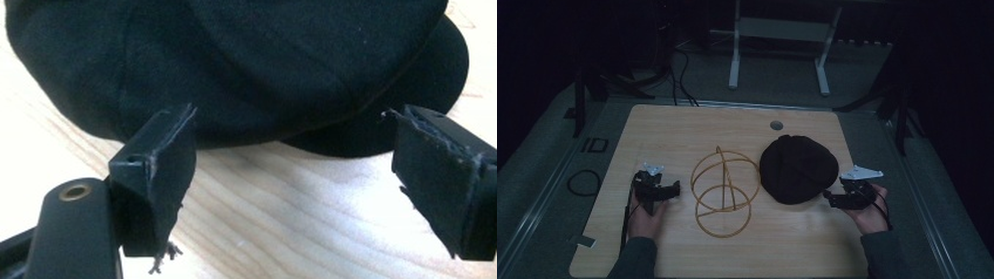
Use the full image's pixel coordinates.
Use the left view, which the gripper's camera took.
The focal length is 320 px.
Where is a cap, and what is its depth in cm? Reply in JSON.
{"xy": [247, 29], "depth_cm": 12.9}
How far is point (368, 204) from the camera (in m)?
0.178
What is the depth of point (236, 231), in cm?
16.5
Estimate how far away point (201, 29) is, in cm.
13.0
